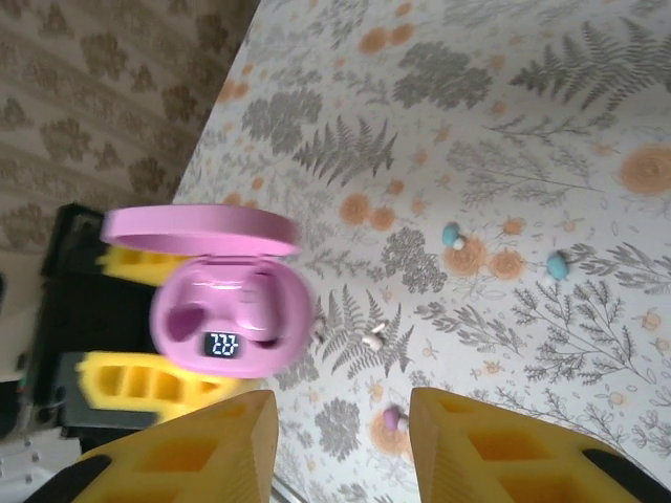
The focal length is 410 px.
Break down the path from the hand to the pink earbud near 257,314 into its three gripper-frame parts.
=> 2.6cm to the left, then 0.0cm up, then 3.7cm forward
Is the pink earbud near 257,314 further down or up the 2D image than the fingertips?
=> up
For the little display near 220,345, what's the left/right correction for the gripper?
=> 4.0cm to the left
